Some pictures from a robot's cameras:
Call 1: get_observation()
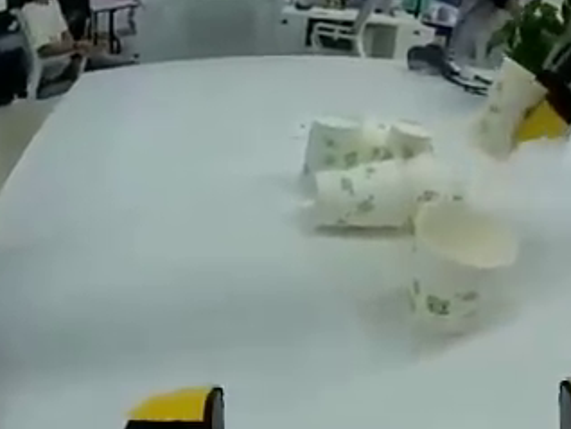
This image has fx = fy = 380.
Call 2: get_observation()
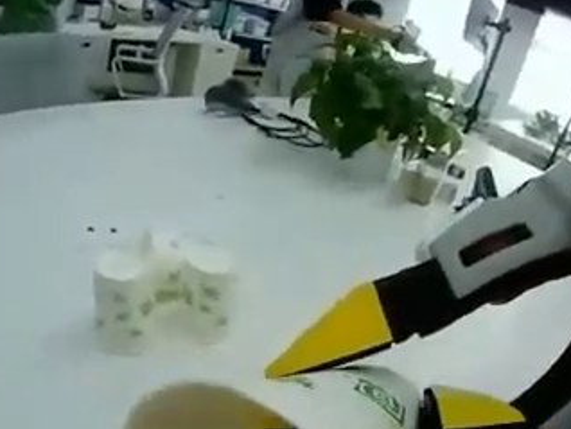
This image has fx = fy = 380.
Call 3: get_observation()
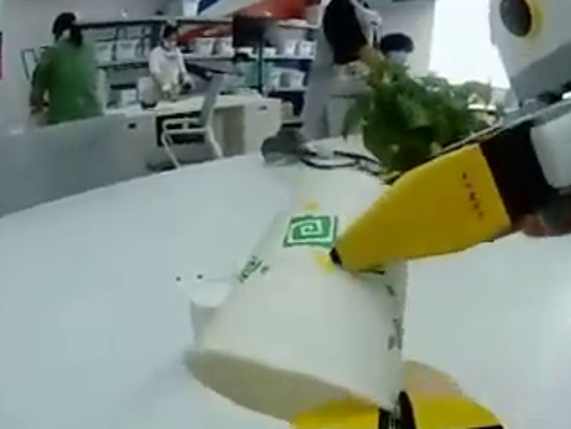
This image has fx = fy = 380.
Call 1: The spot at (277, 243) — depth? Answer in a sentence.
Seen from the camera, the spot at (277, 243) lies at a depth of 14.2 in.
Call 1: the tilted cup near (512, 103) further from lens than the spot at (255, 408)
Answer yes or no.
Yes.
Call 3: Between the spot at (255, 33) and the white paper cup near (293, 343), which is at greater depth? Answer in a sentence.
Of the spot at (255, 33) and the white paper cup near (293, 343), the one with the larger depth is the spot at (255, 33).
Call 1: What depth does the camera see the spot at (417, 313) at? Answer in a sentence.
In camera coordinates, the spot at (417, 313) has a depth of 10.7 in.
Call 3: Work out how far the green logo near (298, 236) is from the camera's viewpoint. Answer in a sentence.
Relative to the camera, the green logo near (298, 236) sits at a depth of 4.8 in.
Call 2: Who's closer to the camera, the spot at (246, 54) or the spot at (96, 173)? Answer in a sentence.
Measured from the camera, the closer of the spot at (246, 54) and the spot at (96, 173) is the spot at (96, 173).
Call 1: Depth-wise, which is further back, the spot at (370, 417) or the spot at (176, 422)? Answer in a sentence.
As for the spot at (370, 417) and the spot at (176, 422), the farther away is the spot at (370, 417).
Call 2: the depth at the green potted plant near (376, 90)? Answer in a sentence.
The distance between the lens and the green potted plant near (376, 90) is 27.7 in.
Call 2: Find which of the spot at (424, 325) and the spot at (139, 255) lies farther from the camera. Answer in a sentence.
Of the two, the spot at (424, 325) and the spot at (139, 255), the farther is the spot at (139, 255).
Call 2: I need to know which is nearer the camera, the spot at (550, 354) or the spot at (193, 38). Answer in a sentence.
Of the spot at (550, 354) and the spot at (193, 38), nearest the camera position is the spot at (550, 354).
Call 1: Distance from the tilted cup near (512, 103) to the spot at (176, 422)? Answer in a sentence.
The distance of the spot at (176, 422) from the tilted cup near (512, 103) is about 13.3 in.
